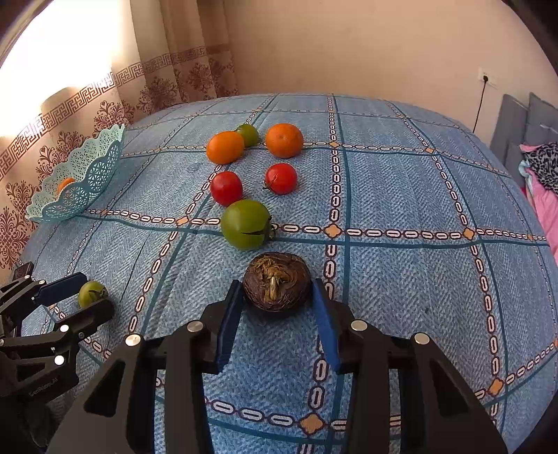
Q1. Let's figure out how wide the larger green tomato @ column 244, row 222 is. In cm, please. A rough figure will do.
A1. approx. 3 cm

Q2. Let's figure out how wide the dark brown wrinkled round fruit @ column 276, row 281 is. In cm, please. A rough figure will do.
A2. approx. 4 cm

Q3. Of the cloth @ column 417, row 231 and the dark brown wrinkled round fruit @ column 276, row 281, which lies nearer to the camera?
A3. the dark brown wrinkled round fruit

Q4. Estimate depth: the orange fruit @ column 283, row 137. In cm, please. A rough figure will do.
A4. approx. 20 cm

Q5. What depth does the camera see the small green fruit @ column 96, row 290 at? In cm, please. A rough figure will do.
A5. approx. 11 cm

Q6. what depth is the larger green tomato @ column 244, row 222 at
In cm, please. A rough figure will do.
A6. approx. 13 cm

